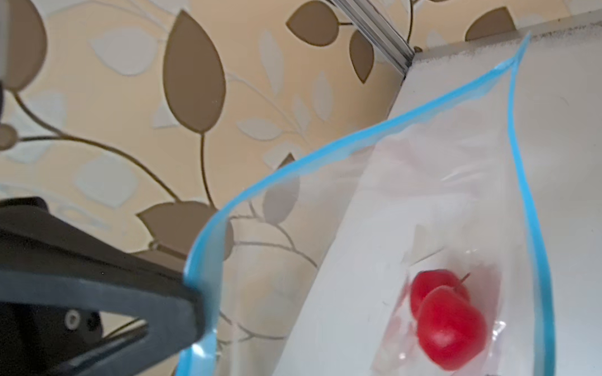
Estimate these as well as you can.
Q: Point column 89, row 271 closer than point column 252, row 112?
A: Yep
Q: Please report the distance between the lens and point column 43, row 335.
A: 15.1 centimetres
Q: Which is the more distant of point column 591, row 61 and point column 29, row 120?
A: Point column 29, row 120
